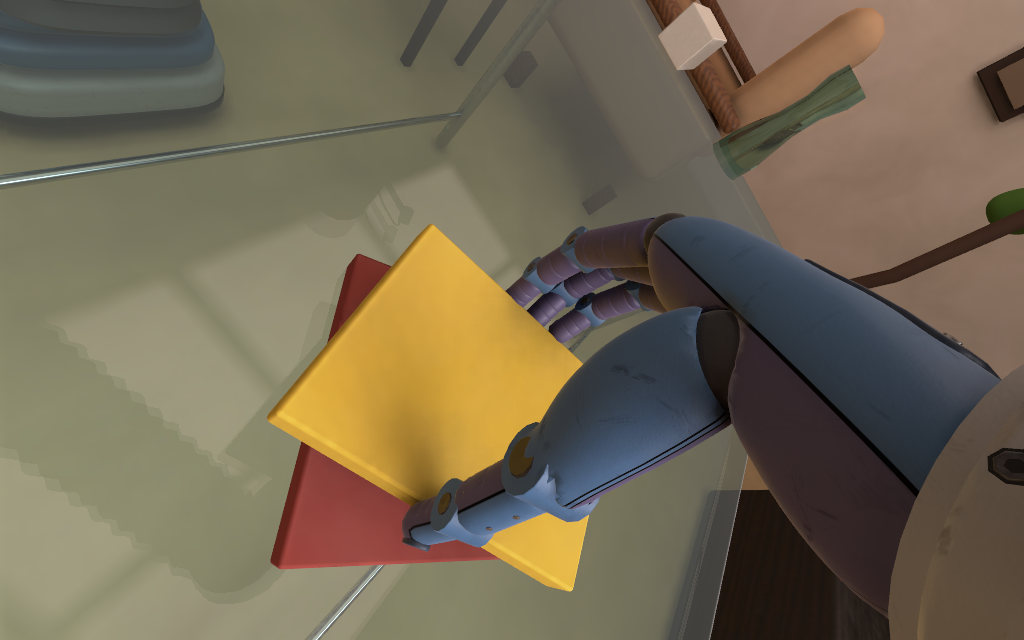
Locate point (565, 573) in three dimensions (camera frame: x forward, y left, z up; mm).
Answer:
(178, -24, -115)

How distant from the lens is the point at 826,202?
271.5cm

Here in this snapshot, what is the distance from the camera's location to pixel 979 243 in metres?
1.580

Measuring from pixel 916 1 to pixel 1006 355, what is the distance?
7.386 ft

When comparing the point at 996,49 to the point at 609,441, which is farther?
the point at 996,49

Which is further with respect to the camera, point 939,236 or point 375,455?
point 939,236

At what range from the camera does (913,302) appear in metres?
2.699

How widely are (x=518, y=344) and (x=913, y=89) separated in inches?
132.72

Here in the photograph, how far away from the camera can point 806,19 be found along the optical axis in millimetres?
2373

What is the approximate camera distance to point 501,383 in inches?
7.44

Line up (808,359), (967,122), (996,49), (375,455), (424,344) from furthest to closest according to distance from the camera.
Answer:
1. (967,122)
2. (996,49)
3. (424,344)
4. (375,455)
5. (808,359)

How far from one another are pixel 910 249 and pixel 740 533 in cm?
241.4

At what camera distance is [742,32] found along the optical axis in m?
2.559

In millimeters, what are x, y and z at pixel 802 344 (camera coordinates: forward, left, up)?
(66, -49, -4)

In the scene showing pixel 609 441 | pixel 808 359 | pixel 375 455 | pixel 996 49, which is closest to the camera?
pixel 808 359

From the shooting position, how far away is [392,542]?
19.3 centimetres

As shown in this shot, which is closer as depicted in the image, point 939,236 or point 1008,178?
point 1008,178

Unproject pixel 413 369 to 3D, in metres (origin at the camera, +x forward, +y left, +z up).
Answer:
(0.162, 0.041, -0.020)

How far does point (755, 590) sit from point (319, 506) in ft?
5.417

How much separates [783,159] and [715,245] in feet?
11.170

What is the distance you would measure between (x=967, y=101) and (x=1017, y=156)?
40.6 cm

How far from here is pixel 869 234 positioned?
266.5 cm

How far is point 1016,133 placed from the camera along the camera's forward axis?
2130 mm
